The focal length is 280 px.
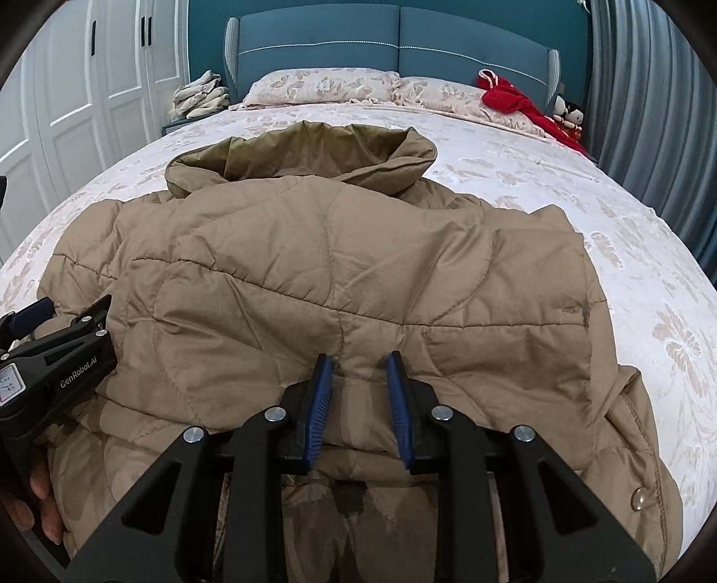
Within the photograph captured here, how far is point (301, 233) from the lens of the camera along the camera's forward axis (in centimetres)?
12.2

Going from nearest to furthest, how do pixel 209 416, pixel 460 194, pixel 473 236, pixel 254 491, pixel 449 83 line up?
pixel 254 491
pixel 209 416
pixel 473 236
pixel 460 194
pixel 449 83

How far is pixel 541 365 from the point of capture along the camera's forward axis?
3.90 inches

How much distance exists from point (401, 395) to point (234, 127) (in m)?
0.812

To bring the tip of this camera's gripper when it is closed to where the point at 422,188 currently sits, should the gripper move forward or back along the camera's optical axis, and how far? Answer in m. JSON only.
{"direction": "forward", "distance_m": 0.092}

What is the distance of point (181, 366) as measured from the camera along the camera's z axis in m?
0.088

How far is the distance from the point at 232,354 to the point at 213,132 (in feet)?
2.466

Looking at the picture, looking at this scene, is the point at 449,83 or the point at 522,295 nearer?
the point at 522,295

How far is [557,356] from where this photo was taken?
0.096 m

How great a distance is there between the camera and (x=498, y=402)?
0.101 metres

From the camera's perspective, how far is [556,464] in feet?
0.152

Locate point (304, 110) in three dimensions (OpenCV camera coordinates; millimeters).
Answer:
(-180, -602, 767)

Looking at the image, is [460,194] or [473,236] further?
[460,194]

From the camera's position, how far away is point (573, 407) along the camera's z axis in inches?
3.58

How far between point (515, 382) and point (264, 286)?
0.388ft

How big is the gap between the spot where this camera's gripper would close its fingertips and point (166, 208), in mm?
151

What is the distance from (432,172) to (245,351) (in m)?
0.322

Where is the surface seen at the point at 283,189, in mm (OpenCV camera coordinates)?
(-39, -53, 135)

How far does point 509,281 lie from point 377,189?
0.386 ft

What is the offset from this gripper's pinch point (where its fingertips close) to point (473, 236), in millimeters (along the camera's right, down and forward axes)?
(58, -64, 3)

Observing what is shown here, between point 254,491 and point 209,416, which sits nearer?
point 254,491

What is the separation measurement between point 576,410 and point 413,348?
0.088 meters

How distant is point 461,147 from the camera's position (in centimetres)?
47.3

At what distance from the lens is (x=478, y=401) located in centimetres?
10.3

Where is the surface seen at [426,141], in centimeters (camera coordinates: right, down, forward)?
(5.5, -12.0, 19.4)

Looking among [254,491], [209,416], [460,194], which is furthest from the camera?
[460,194]

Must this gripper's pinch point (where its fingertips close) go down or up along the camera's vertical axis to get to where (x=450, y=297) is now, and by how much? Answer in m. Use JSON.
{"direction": "up", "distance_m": 0.033}
